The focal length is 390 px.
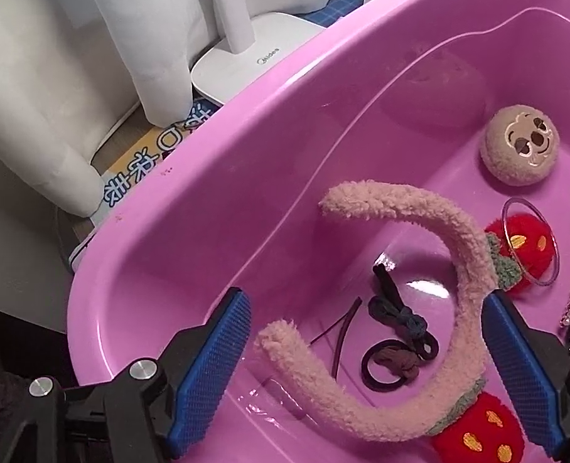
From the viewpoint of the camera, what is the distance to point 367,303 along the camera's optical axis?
267mm

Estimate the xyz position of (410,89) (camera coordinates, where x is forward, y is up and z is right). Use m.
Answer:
(0.175, 0.071, 0.061)

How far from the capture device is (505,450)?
7.24 inches

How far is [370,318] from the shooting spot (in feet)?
0.86

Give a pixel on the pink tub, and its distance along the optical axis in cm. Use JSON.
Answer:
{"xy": [216, 207], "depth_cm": 13.1}

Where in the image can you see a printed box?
[141,164]

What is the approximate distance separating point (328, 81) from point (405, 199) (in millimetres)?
82

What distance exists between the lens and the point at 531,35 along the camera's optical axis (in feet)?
0.71

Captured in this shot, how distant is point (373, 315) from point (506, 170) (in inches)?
5.84

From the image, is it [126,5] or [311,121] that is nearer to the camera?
[311,121]

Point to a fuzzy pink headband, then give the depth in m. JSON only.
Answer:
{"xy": [470, 276], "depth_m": 0.228}

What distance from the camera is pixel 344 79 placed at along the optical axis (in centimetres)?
13.6

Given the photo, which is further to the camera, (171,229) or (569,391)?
(171,229)

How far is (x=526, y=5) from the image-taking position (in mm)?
195

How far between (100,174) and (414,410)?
0.35 metres

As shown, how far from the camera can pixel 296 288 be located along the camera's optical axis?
0.719ft

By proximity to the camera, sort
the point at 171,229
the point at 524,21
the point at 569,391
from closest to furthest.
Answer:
the point at 569,391 < the point at 171,229 < the point at 524,21

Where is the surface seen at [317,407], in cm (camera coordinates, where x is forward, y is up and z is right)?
(17.3, -8.6, 1.2)

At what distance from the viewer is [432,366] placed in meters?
0.24

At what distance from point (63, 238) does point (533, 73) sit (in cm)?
48.3
